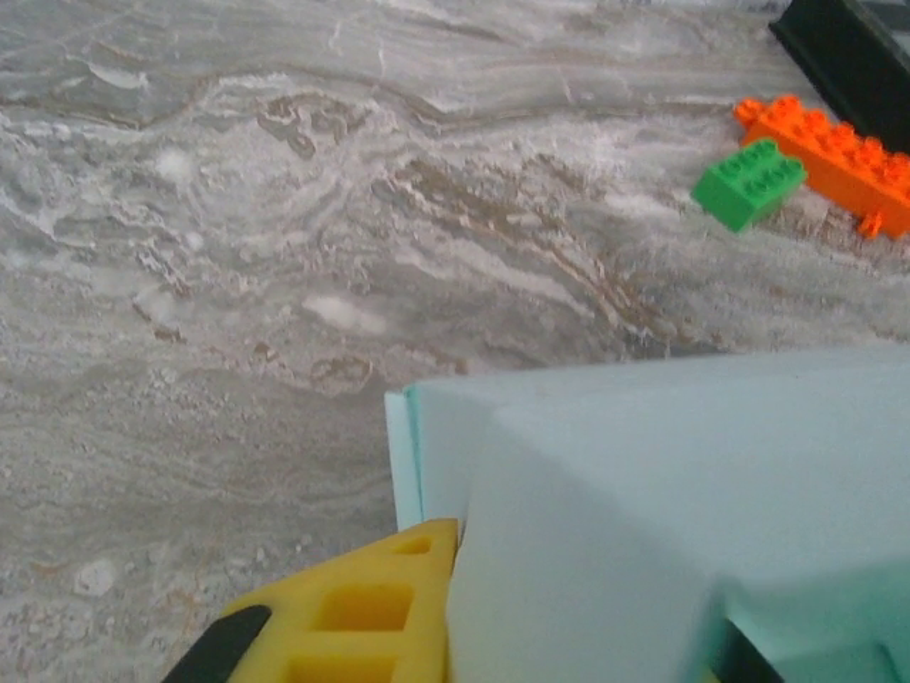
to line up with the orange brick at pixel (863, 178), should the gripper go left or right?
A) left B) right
B) right
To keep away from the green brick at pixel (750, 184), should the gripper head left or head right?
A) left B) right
A) left
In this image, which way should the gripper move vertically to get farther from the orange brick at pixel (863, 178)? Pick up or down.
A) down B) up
A) down
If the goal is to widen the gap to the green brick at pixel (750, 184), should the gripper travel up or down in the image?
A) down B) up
A) down
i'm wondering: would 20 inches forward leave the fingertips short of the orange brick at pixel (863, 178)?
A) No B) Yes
A) No
